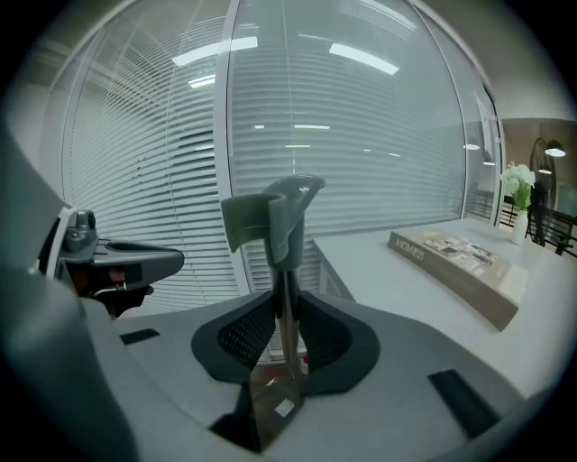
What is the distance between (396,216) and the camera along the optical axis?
1.268 ft

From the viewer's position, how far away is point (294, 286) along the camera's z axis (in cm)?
8.5

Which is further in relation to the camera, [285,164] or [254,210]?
[285,164]

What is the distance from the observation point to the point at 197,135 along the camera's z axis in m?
0.27

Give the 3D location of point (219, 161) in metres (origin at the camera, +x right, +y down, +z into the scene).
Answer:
(-0.161, -0.153, 0.273)

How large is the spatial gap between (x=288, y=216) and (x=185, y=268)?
1.517ft

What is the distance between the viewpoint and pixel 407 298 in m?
0.14

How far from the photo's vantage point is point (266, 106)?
0.867ft

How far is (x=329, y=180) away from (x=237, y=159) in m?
0.23

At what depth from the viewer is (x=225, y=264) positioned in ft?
1.23

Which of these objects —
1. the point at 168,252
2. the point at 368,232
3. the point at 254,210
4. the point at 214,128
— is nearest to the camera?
the point at 254,210

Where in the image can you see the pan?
(270,401)

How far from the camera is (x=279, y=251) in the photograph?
0.241ft

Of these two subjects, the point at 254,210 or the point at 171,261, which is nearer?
the point at 254,210

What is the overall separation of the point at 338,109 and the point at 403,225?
422mm

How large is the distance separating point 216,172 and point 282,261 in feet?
0.98

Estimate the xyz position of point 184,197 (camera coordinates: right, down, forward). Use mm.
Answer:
(-281, -82, 305)

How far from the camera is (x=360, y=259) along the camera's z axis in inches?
10.11
